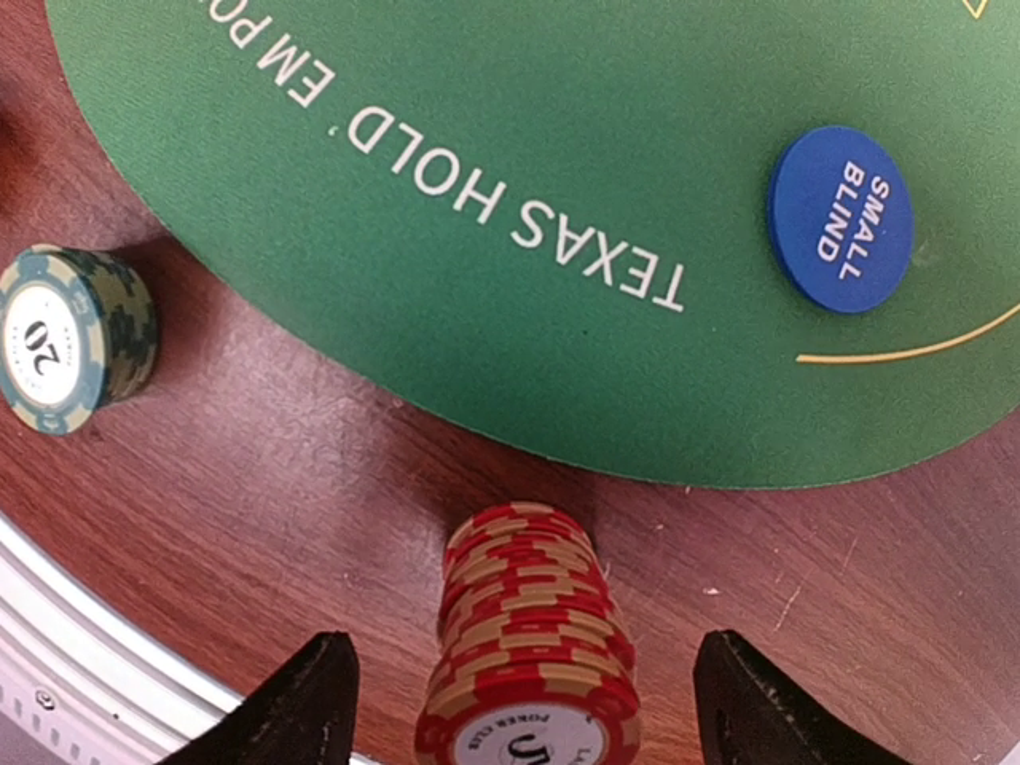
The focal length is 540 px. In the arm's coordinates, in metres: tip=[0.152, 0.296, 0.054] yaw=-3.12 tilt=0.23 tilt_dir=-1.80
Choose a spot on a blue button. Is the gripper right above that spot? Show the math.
Blue button: pixel (840, 214)
Spot straight below the gripper: (526, 668)
Offset right in the image ≈ 0.083 m
Offset up in the image ≈ 0.088 m
Image right, in the arm's axes = (cos(yaw), sin(yaw)) = (cos(-3.12), sin(-3.12)) = (-1.000, -0.022)
Image up, in the arm's axes = (-sin(yaw), cos(yaw)) = (0.022, -1.000)
Move = offset right × image right + offset up × image up = 0.083 × (-1.000, -0.022) + 0.088 × (0.022, -1.000) = (-0.081, -0.090) m
Goal = tip + move = (0.152, 0.296) + (-0.081, -0.090) = (0.071, 0.206) m
Distance to move = √((-0.081)² + (-0.090)²) = 0.121 m
Lined up (within 0.02 m)? 0.121 ≥ 0.02, so no
